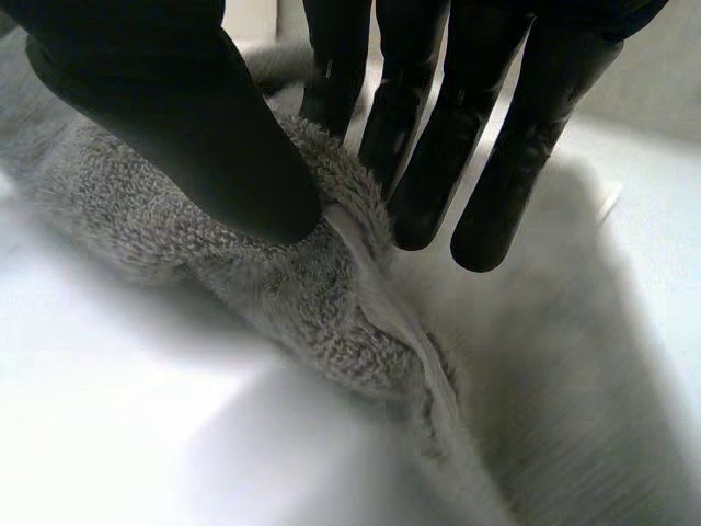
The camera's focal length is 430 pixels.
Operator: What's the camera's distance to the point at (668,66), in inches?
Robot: 21.2 in, roughly.
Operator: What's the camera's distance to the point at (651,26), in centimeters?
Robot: The point at (651,26) sits about 53.7 cm away.
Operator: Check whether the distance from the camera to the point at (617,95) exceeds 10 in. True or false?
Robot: True
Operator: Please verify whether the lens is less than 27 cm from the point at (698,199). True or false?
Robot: False
